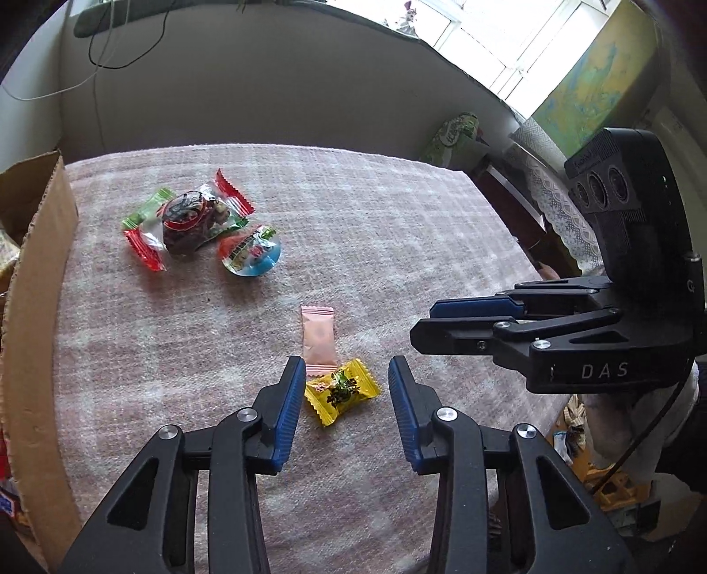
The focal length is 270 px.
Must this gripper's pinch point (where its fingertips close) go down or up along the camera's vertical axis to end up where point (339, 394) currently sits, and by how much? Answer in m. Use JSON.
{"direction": "down", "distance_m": 0.023}

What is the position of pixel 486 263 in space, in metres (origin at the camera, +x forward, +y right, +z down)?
(0.310, 0.174, -0.038)

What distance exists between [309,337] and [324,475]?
8.6 centimetres

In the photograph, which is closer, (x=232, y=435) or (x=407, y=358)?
(x=232, y=435)

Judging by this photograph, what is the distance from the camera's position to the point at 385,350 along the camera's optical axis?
18.8 cm

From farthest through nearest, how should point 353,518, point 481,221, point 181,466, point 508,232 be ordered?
point 508,232 > point 481,221 > point 353,518 > point 181,466

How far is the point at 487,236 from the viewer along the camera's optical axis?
0.354 metres

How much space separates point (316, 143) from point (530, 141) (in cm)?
102.0

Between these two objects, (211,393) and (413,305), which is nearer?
(211,393)

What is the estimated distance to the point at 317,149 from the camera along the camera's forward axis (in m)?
0.290

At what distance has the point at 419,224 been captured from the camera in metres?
0.291

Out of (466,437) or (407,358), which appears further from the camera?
(407,358)

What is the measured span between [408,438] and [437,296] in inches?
7.26

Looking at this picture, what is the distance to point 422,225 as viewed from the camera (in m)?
0.292

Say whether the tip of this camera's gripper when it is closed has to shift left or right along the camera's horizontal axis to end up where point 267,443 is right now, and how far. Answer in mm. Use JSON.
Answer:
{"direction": "left", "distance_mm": 23}

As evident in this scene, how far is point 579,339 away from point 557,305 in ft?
0.197

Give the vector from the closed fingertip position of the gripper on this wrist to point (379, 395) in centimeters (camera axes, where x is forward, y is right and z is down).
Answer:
(3.7, 2.0, 3.2)

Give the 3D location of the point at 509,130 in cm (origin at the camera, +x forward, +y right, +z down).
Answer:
(86.8, 69.9, -70.6)

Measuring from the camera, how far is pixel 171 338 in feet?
0.441

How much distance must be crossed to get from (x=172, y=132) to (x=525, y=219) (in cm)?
107.1

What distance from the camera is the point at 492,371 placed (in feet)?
0.723

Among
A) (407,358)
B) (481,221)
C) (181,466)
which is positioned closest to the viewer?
(181,466)

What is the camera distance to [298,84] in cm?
50.0

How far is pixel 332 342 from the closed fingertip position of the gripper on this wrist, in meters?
0.044

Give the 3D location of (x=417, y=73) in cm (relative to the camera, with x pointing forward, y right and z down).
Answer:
(56.0, 19.5, -62.0)

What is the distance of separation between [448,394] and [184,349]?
186 mm

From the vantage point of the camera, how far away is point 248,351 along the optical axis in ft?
0.497
